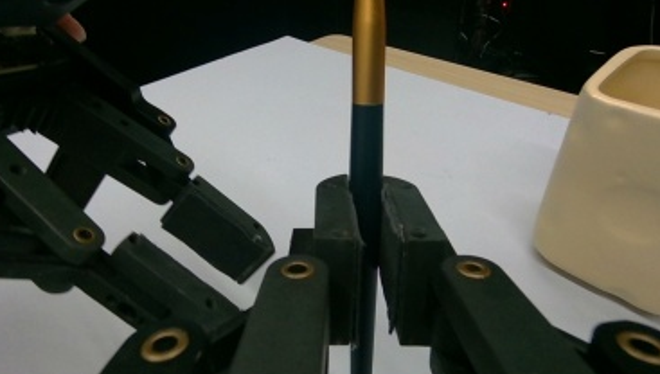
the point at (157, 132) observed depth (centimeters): 15
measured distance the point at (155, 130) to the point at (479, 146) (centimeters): 27
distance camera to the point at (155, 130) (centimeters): 15
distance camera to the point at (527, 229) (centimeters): 26
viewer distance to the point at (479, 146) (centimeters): 34
